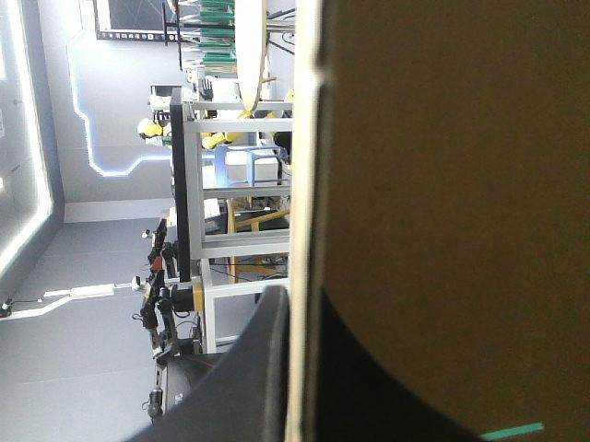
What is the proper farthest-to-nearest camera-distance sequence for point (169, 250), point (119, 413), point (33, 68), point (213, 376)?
point (33, 68)
point (119, 413)
point (169, 250)
point (213, 376)

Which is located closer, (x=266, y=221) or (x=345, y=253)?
(x=345, y=253)

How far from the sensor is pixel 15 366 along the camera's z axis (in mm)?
3487

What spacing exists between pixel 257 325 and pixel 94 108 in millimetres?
5582

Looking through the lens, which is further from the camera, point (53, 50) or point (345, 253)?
point (53, 50)

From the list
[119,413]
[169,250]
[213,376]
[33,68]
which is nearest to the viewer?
[213,376]

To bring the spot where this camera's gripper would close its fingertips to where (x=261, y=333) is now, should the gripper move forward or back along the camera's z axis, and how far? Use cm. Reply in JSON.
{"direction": "back", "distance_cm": 3.0}

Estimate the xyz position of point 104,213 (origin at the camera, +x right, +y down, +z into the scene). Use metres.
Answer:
(-2.245, 0.178, 5.513)

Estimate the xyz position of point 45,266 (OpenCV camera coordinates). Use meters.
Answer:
(-2.507, 0.698, 4.699)

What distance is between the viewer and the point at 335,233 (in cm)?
9.5

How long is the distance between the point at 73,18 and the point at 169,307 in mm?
3971

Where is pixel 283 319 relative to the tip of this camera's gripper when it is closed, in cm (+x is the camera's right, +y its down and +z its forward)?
(-0.3, -0.6, -2.3)

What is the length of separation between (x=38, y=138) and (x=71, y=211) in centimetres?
96.0

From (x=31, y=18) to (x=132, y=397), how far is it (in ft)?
12.538

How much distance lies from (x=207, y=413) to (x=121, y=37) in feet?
17.878

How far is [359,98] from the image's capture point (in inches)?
3.43

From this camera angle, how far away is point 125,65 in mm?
5027

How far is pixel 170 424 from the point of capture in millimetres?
62

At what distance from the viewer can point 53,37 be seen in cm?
481.5

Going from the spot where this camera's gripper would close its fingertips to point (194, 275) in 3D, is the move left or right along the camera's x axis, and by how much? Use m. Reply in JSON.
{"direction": "left", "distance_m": 0.448}

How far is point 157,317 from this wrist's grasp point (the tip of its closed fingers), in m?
2.238

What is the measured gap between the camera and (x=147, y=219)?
18.438 feet

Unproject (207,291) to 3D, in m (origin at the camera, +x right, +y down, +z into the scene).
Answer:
(-0.371, 0.415, 2.030)

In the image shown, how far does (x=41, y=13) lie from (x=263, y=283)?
4249 mm

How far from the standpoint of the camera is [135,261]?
15.860 feet

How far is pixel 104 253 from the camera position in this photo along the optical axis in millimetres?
4947

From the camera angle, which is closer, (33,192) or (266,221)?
(266,221)
